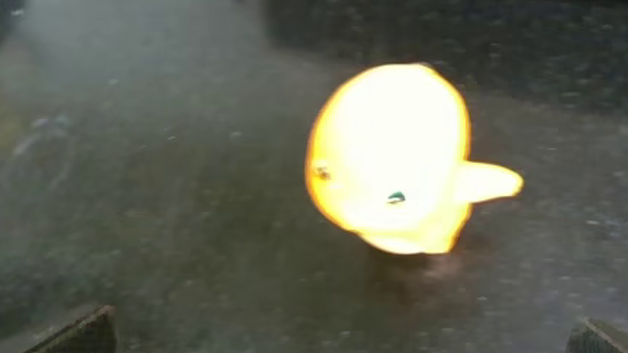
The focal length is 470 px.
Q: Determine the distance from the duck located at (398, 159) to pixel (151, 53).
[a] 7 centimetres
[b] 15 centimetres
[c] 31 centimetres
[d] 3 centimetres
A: c
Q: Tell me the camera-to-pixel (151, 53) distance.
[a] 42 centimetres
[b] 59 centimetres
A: a
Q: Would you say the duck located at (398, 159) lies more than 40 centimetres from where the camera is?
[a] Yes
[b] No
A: b
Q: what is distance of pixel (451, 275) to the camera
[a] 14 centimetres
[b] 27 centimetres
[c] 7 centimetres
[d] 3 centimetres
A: b
